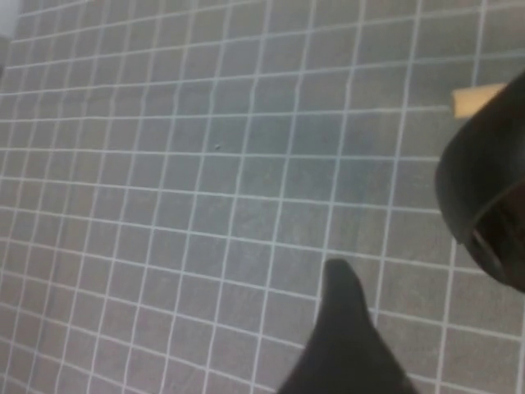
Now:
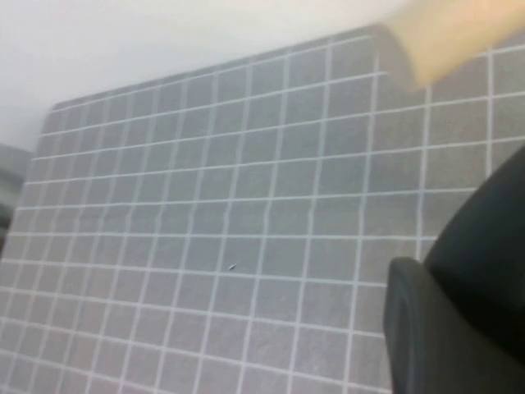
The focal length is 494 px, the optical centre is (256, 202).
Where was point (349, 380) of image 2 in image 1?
[328, 247]
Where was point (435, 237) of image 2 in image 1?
[419, 107]
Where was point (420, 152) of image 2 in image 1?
[412, 22]
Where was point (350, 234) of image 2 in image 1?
[336, 109]
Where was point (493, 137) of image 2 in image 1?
[488, 3]
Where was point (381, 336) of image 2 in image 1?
[360, 206]
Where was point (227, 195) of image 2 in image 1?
[213, 74]
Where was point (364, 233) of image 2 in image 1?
[350, 107]
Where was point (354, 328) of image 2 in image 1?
[335, 200]
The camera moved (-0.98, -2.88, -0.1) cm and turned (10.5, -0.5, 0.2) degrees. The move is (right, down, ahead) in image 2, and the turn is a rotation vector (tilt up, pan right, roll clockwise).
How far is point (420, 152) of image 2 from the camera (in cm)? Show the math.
In image 1: (412, 22)
Lens distortion: small
Without the rotation = (412, 22) rotated by (-10.5, 0.5, -0.2) degrees = (409, 118)
Disparity in y = 118 - 152 = -34 px
Pixels from centre = 118 - 202 = -84 px
Depth = (focal length × move down - pixels from centre × move ahead) / disparity = (494 × (-2.88) - (-84) × (-0.1)) / (-34) = (-1422.72 - 8.4) / (-34) = -1431.12 / (-34) = 42.1 cm
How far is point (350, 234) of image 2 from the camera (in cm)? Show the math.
In image 1: (336, 109)
Lens distortion: small
Without the rotation = (336, 109) rotated by (-10.5, 0.5, -0.2) degrees = (339, 200)
Disparity in y = 200 - 234 = -34 px
Pixels from centre = 200 - 202 = -2 px
Depth = (focal length × move down - pixels from centre × move ahead) / disparity = (494 × (-2.88) - (-2) × (-0.1)) / (-34) = (-1422.72 - 0.2) / (-34) = -1422.92 / (-34) = 41.9 cm
